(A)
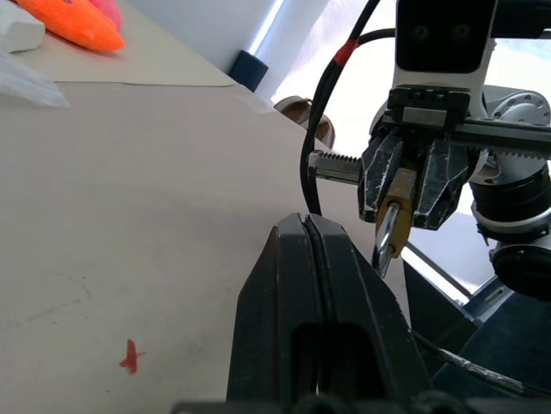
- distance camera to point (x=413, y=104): 6.2in
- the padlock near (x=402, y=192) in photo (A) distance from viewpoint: 4.7in
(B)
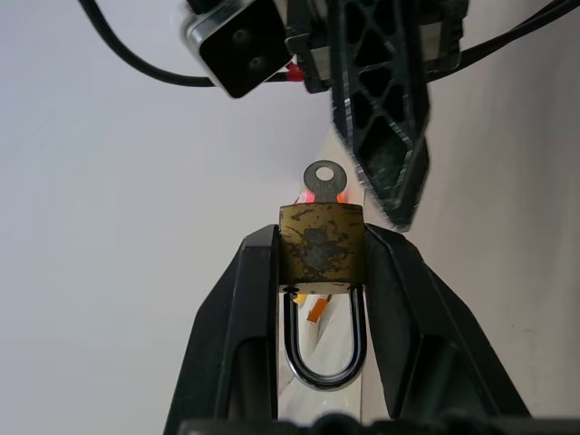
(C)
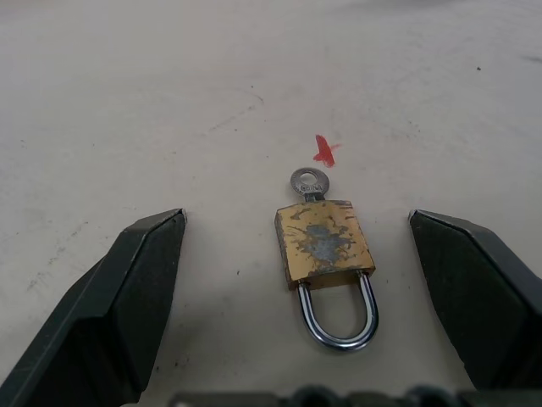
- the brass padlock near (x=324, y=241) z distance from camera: 3.6in
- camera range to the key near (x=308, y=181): 4.5in
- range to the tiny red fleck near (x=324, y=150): 4.9in
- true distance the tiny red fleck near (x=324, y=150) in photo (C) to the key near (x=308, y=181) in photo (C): 0.7in
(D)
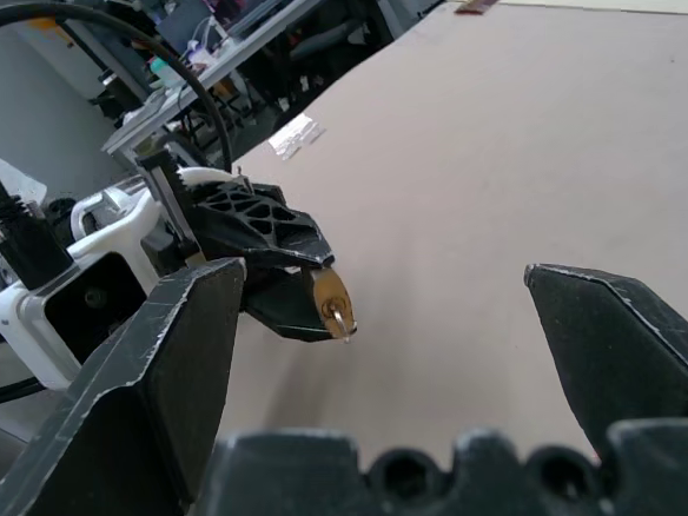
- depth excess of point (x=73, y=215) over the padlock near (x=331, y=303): 3.6in
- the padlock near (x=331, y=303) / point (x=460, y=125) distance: 10.2in
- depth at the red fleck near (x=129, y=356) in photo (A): 5.8in
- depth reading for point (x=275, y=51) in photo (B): 6.4in
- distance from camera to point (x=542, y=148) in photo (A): 5.5in
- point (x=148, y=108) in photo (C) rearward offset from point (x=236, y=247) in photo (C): 1.5in
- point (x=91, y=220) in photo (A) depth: 7.8in
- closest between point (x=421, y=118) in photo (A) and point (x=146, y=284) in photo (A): point (x=421, y=118) in photo (A)
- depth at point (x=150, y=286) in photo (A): 7.3in
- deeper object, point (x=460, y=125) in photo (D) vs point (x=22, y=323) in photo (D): point (x=460, y=125) in photo (D)
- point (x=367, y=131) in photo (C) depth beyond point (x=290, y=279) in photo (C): 1.7in
